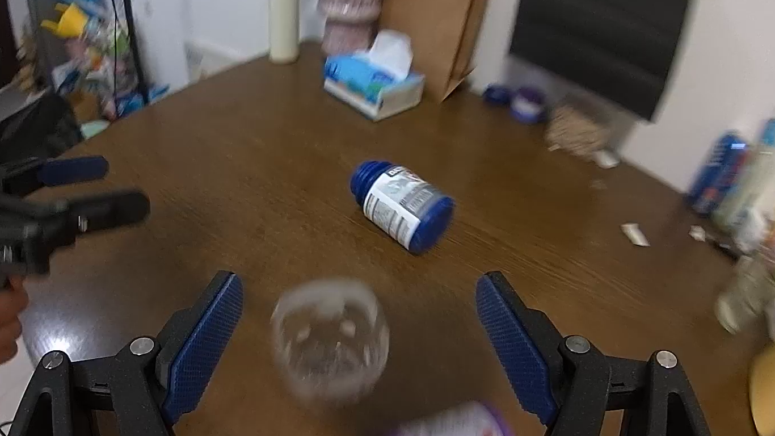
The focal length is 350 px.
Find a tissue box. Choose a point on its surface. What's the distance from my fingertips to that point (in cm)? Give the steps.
Where the fingertips would meet: at (362, 275), depth ≈ 12.9 cm
Tissue box: at (353, 80), depth ≈ 52.4 cm
Forward = object depth - fingertip depth = 52.4 - 12.9 = 39.5 cm
Right of the fingertips ≈ -1.0 cm
Down from the fingertips ≈ -18.7 cm
Straight-line distance = √(forward² + right² + down²) = √(39.5² + (-1.0)² + (-18.7)²) = 43.7 cm
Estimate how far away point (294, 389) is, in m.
0.23
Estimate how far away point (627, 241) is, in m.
0.36
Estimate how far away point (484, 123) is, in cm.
55.3
